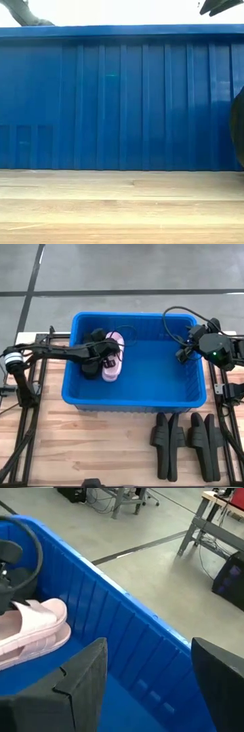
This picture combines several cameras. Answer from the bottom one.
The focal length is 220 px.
1. Where does the strap at column 37, row 613 sit laterally compared with the fingertips? Use a full sentence.
I need to move sideways to line up with the strap at column 37, row 613, and the move is 0.192 m to the left.
2. Is the slide at column 6, row 640 on the gripper's right or left side? Use a full sentence.
With the gripper as reference, the slide at column 6, row 640 sits to the left.
3. Tell me whether the jaws would still fall short of the slide at column 6, row 640 once pushed 0.34 m along their axis. True or false?
false
4. How much does the wrist need to advance for the fingertips to be even with the strap at column 37, row 613? Use a full sentence.
The axial distance from the jaws to the strap at column 37, row 613 is 0.289 m.
